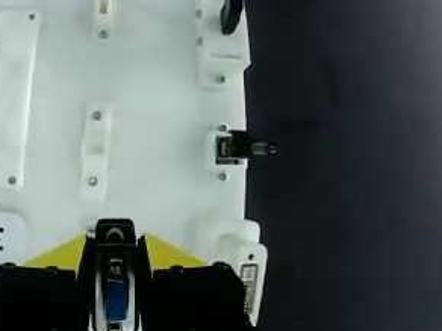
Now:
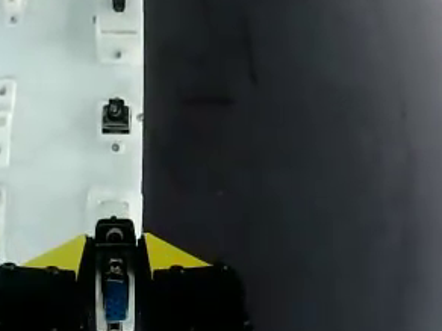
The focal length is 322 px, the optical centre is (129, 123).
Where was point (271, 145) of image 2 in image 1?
[351, 168]
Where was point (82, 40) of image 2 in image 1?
[181, 60]
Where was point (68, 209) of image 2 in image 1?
[173, 241]
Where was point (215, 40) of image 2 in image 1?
[303, 64]
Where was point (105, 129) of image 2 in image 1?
[220, 160]
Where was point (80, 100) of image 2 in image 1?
[184, 127]
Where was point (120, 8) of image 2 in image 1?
[228, 31]
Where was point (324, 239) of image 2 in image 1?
[388, 253]
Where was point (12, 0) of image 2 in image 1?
[104, 12]
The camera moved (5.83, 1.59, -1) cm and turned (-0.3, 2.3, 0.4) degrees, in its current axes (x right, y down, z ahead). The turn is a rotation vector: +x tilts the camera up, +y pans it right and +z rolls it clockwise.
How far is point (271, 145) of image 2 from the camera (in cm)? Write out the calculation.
In image 1: (351, 168)
Lens distortion: too large to triangulate
Estimated depth ~ 21.7 cm
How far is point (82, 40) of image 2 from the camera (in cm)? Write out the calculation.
In image 1: (181, 60)
Lens distortion: small
Corrected for the turn = (181, 60) rotated by (0.3, -2.3, -0.4) degrees = (167, 58)
Parallax in x = 167 - 82 = 85 px
Pixels from centre = 167 - 129 = 38 px
Depth = (focal length * move right - pixels from centre * move ahead) / parallax = (322 * 5.83 - 38 * (-1)) / 85 = (1877.26 - (-38)) / 85 = 1915.26 / 85 = 22.5 cm
